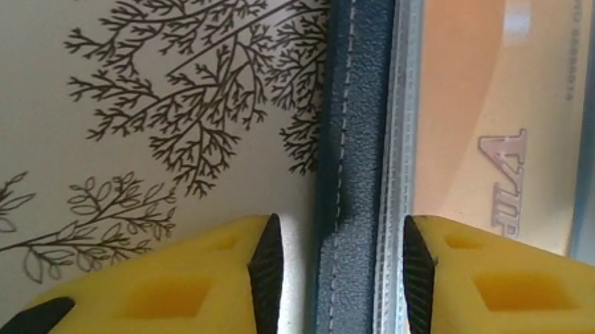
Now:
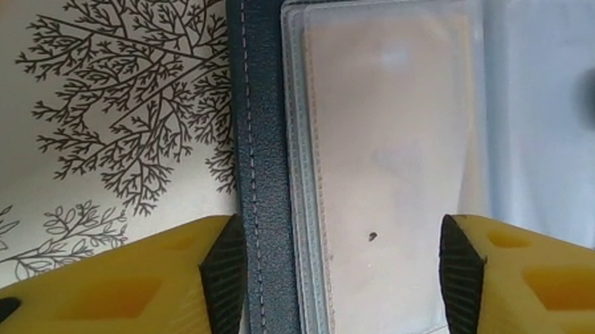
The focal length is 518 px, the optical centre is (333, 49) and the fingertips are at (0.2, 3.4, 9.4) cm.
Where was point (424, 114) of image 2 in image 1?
[534, 97]
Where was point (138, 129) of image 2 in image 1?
[203, 81]
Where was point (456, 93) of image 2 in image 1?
[569, 75]
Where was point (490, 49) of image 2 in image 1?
out of view
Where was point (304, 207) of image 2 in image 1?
[396, 200]
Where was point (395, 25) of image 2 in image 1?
out of view
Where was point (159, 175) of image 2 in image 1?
[222, 145]
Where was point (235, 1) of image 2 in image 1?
out of view
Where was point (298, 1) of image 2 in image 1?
out of view
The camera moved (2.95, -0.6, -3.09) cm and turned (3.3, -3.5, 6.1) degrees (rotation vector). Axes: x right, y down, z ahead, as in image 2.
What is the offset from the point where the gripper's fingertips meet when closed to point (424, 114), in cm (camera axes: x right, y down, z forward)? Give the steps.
Same point in image 1: (534, 97)
Lens distortion: small
Without the rotation = (534, 97) rotated by (-3.3, 3.5, -6.1) degrees = (578, 105)
Shift in x = 578 - 424 = 154 px
Pixels from centre = 578 - 333 = 245 px
Depth = (focal length * move right - pixels from centre * move ahead) / shift = (518 * 2.95 - 245 * (-3.09)) / 154 = (1528.1 - (-757.05)) / 154 = 2285.15 / 154 = 14.8 cm
Right of the camera = (x - centre x) * depth / focal length = (424 - 333) * 14.8 / 518 = 2.6 cm
Down from the camera = (y - centre y) * depth / focal length = (114 - 49) * 14.8 / 518 = 1.9 cm
Offset = (right, down, depth) - fingertips = (2.6, 1.9, 14.8) - (0.2, 3.4, 9.4) = (2.4, -1.5, 5.4) cm
If I closed now, would that point be between the fingertips? no
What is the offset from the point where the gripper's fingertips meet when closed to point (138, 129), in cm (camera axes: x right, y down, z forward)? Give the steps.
Same point in image 1: (203, 81)
Lens distortion: small
Without the rotation = (203, 81) rotated by (-3.3, 3.5, -6.1) degrees = (241, 122)
Shift in x = 241 - 138 = 103 px
Pixels from centre = 241 - 333 = -92 px
Depth = (focal length * move right - pixels from centre * move ahead) / shift = (518 * 2.95 - (-92) * (-3.09)) / 103 = (1528.1 - 284.28) / 103 = 1243.82 / 103 = 12.1 cm
Right of the camera = (x - centre x) * depth / focal length = (138 - 333) * 12.1 / 518 = -4.6 cm
Down from the camera = (y - centre y) * depth / focal length = (129 - 49) * 12.1 / 518 = 1.9 cm
Offset = (right, down, depth) - fingertips = (-4.6, 1.9, 12.1) - (0.2, 3.4, 9.4) = (-4.8, -1.5, 2.7) cm
If I closed now, would that point be between the fingertips? no
